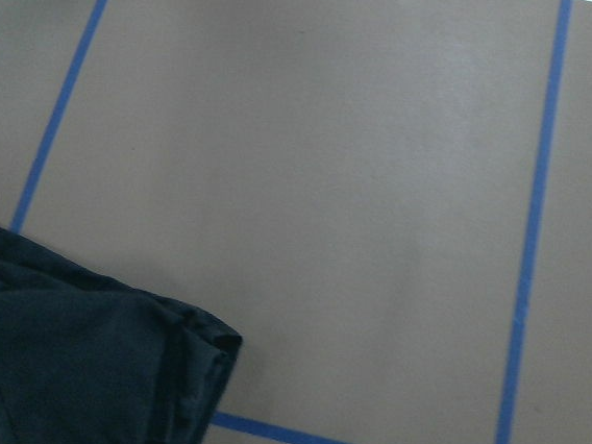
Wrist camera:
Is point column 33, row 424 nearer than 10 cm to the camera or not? nope
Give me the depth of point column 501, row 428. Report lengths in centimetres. Approximately 34.0 cm.
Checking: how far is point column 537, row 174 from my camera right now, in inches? The camera is 15.1 in from point column 537, row 174.
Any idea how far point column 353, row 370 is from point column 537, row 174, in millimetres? About 210 mm apart.
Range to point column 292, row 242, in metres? About 0.374 m.
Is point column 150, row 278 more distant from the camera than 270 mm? yep
